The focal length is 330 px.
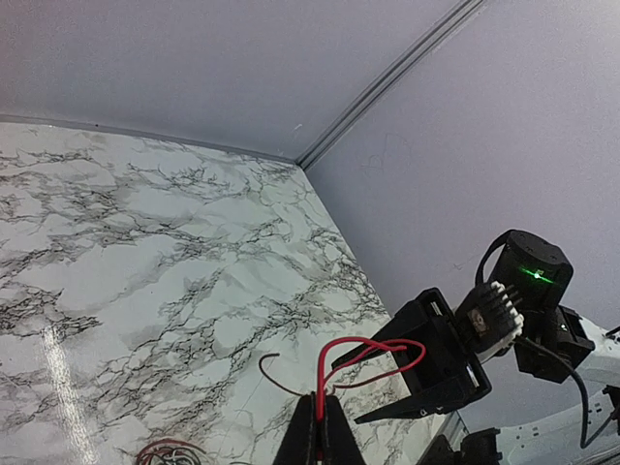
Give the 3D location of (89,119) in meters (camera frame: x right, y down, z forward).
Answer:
(-0.375, -0.198, 0.428)

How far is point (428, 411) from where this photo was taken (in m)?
0.225

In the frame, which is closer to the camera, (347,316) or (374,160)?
(347,316)

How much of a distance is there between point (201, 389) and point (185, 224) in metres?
0.242

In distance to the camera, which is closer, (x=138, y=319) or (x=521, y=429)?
(x=138, y=319)

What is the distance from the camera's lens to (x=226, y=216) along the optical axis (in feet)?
1.740

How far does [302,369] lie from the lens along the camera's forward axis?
445mm

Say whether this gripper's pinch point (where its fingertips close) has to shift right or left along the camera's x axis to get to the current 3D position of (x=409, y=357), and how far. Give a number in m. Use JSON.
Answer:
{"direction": "right", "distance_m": 0.078}

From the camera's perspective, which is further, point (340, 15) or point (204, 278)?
point (340, 15)

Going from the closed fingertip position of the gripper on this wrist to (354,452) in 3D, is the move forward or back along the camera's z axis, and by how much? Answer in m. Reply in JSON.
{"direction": "back", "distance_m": 0.031}

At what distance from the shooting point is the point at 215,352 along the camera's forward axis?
0.371 m

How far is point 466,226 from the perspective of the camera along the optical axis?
64.2 centimetres

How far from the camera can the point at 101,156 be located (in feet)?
1.348

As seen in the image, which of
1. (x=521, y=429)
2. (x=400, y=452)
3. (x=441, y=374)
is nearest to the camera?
(x=441, y=374)

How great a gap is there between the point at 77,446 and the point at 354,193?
0.744 metres

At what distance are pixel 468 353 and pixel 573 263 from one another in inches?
18.98

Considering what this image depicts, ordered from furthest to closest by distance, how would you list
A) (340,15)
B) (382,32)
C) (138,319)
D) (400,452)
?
(382,32)
(340,15)
(400,452)
(138,319)

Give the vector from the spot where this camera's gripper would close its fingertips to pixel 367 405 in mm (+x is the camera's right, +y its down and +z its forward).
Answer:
(83, 218, 389)

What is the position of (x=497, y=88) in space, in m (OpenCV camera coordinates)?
(0.391, -0.324, 0.580)

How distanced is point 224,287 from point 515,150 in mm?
606

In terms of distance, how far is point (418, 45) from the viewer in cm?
65.5

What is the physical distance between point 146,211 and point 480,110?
667 millimetres

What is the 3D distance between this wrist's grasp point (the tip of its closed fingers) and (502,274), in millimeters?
230

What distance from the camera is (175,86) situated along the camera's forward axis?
481 millimetres

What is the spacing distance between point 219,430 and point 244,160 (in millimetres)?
525

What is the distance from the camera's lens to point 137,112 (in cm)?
48.0

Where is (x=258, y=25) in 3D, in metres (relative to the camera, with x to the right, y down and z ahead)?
(-0.096, -0.352, 0.456)
